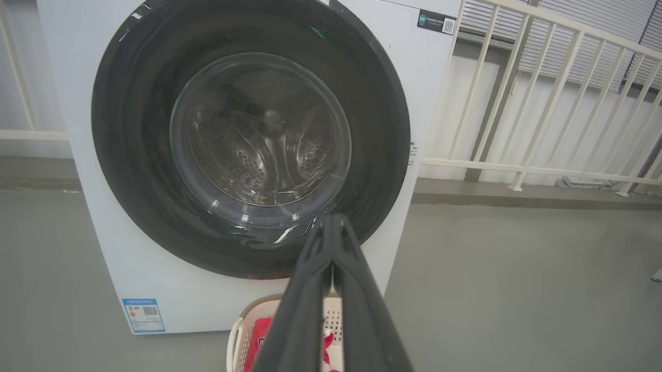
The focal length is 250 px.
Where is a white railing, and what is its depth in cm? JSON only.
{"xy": [607, 158], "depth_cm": 169.2}
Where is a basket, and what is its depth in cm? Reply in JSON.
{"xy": [260, 309], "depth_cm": 53.6}
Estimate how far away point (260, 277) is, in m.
0.492
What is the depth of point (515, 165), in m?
1.609
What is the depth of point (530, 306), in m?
0.766
